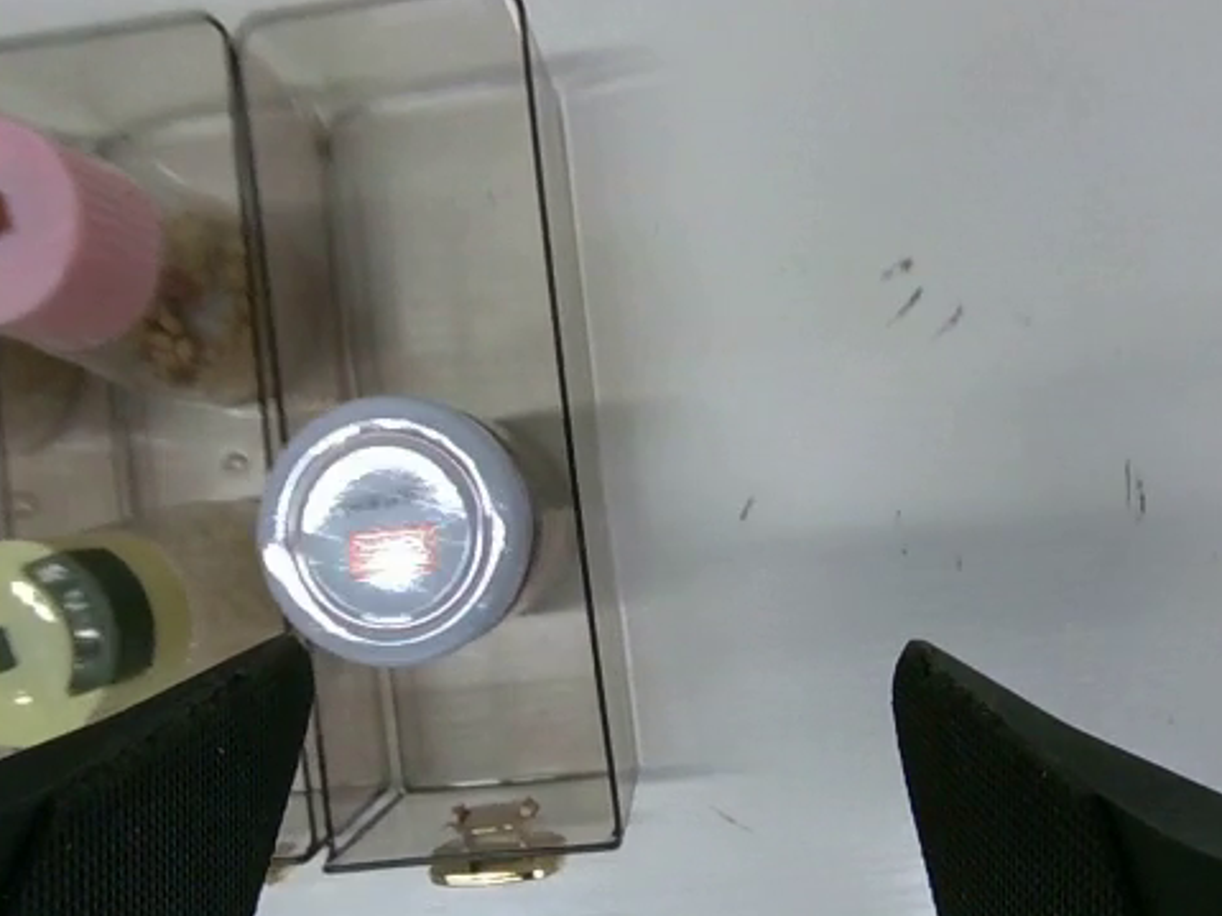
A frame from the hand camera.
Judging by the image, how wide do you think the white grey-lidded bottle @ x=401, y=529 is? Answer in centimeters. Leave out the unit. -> 6.2
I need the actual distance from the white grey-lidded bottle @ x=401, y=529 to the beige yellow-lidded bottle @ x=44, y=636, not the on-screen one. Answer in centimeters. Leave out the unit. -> 8.0
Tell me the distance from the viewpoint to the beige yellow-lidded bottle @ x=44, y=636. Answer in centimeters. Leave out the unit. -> 21.5
